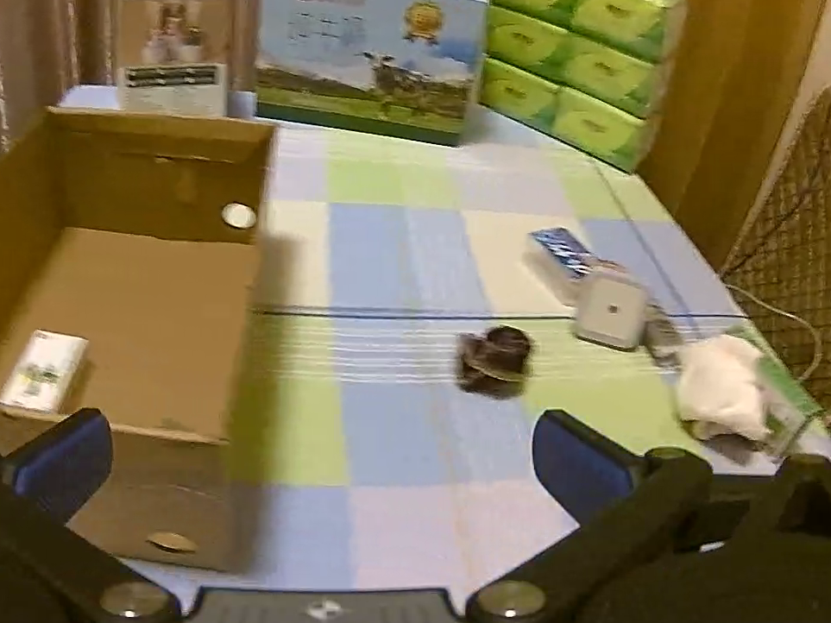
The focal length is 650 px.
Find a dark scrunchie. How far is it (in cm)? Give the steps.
Pixel: (494, 360)
Edges: (487, 395), (498, 326)
Apparent span = √((498 − 487)² + (395 − 326)²) = 70 px
Actual span ≈ 5.6 cm
Distance from the camera = focal length × actual span / apparent span = 650 × 5.6 / 70 = 52.0 cm
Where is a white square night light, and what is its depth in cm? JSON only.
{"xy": [609, 311], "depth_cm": 53.9}
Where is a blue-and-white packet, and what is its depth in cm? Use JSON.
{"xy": [562, 248], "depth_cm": 60.8}
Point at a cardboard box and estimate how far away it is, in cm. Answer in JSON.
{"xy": [169, 401], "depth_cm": 45.1}
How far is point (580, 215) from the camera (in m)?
0.73
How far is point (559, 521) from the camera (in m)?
0.39
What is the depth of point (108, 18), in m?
1.54
